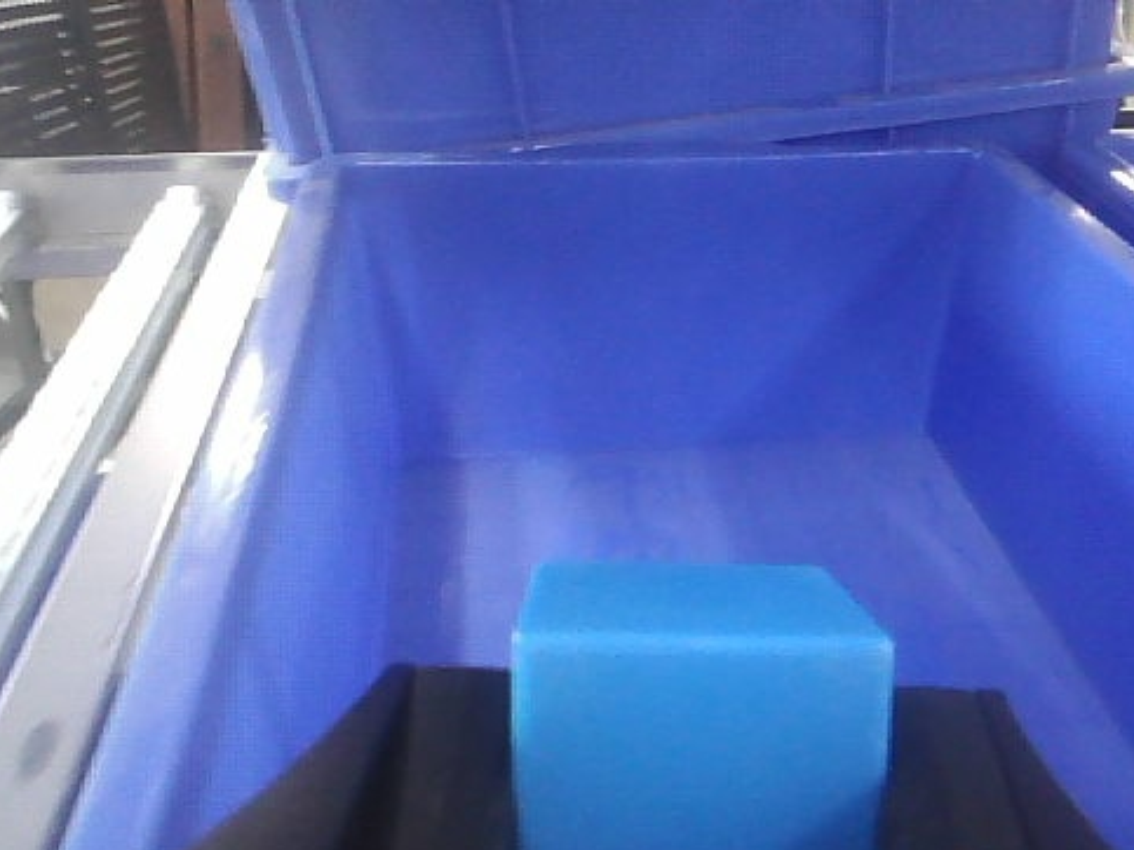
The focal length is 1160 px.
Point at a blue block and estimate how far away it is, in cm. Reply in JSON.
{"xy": [700, 766], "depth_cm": 10.2}
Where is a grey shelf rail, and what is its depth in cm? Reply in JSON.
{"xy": [78, 447], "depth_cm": 70.5}
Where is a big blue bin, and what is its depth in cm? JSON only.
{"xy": [1067, 447], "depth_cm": 52.4}
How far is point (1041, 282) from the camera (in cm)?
53.7
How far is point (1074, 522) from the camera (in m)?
0.52
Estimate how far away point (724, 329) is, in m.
0.64
